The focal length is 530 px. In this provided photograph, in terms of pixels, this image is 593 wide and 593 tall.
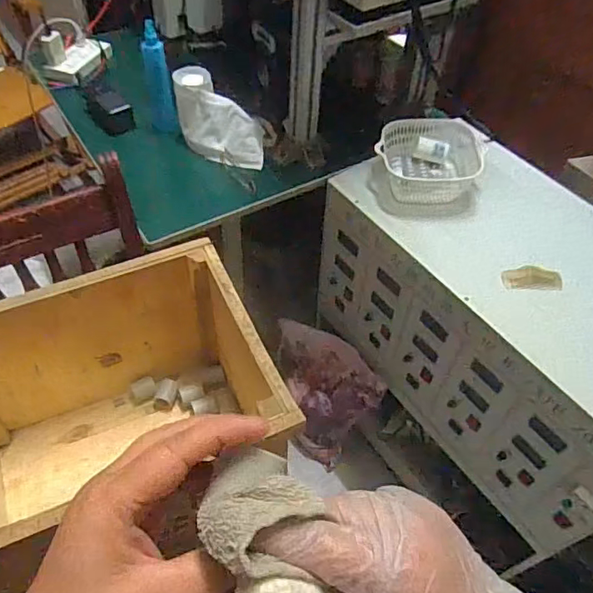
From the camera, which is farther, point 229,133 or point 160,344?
point 229,133

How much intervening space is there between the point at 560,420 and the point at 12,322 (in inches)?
30.48

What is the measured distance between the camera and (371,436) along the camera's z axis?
1407 millimetres

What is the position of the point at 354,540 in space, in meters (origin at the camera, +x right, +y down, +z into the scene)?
(0.023, 0.099, 0.208)

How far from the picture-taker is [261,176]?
1.062m

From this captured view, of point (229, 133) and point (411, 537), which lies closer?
point (411, 537)

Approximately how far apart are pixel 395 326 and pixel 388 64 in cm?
58.3

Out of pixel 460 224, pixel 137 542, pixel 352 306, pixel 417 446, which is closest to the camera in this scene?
pixel 137 542

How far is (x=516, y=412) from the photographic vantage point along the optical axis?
85.5cm

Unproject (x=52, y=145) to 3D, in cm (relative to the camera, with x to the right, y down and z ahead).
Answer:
(-101.9, -61.9, 216.2)

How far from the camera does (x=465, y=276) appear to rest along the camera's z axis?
89.4 cm

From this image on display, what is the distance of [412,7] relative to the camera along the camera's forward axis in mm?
890

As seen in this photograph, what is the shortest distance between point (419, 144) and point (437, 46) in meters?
0.178

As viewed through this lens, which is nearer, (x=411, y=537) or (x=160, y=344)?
(x=411, y=537)

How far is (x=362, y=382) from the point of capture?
4.133 ft

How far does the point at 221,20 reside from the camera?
3.750 feet

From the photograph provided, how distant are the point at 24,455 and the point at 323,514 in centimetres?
72.5

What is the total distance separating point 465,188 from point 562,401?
0.429 meters

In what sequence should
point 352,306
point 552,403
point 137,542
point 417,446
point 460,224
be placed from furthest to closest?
1. point 417,446
2. point 352,306
3. point 460,224
4. point 552,403
5. point 137,542

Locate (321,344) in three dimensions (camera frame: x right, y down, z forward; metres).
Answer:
(0.060, 0.126, 1.333)

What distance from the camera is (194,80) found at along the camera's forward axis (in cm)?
104.0

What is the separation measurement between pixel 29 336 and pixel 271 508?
60.2 cm

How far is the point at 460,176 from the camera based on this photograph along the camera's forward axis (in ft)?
3.376
